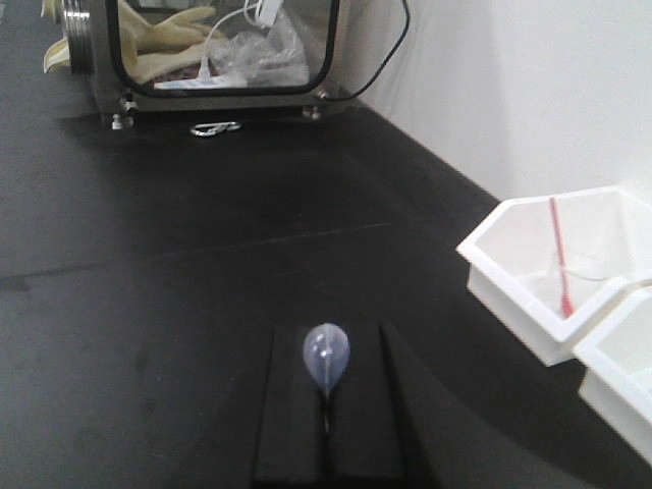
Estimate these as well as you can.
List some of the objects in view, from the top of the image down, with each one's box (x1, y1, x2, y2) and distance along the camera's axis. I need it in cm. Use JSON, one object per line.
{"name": "metal toaster oven", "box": [44, 0, 348, 128], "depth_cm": 94.9}
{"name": "white cable", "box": [198, 0, 262, 79], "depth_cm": 91.3}
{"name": "beige cloth", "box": [42, 0, 215, 84], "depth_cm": 101.0}
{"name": "clear plastic bag", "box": [210, 9, 310, 87], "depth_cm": 93.9}
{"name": "silver metal carabiner", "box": [189, 121, 241, 138], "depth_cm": 89.9}
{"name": "white plastic bin", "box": [457, 186, 652, 366], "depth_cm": 62.8}
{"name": "red stick", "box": [549, 197, 575, 318], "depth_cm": 56.1}
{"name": "white plastic bin", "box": [575, 287, 652, 465], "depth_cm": 46.2}

